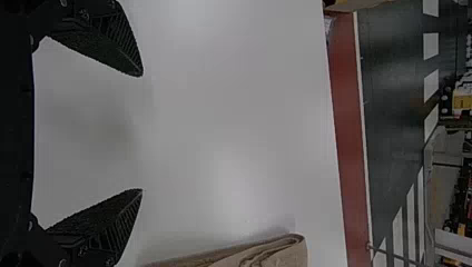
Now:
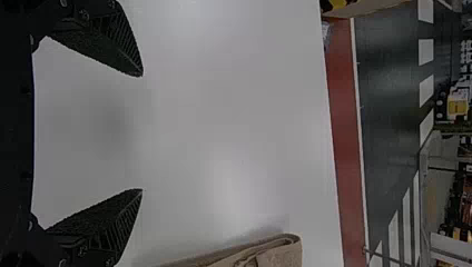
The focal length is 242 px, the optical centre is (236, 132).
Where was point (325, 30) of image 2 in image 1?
[328, 24]
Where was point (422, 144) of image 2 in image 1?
[426, 139]
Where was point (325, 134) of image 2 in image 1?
[329, 130]
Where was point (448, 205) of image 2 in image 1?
[452, 201]
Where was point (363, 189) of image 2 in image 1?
[367, 186]
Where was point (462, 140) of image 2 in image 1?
[467, 136]
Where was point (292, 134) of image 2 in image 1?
[295, 130]
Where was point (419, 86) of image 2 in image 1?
[423, 81]
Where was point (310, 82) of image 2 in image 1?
[313, 77]
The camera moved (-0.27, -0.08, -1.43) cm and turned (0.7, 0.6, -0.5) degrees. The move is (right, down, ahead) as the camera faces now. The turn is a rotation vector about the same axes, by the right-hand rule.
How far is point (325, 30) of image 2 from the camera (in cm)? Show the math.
Match in image 1: (328, 24)
Lens distortion: small
Without the rotation = (328, 24) rotated by (-0.7, -0.6, 0.5) degrees = (326, 29)
Parallax in x = 326 − 325 = 1 px, too small to triangulate
Depth ≈ 189.4 cm
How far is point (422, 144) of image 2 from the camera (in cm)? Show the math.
Match in image 1: (426, 139)
Lens distortion: small
Without the rotation = (426, 139) rotated by (-0.7, -0.6, 0.5) degrees = (422, 144)
Parallax in x = 422 − 422 = 0 px, too small to triangulate
Depth ≈ 577.6 cm
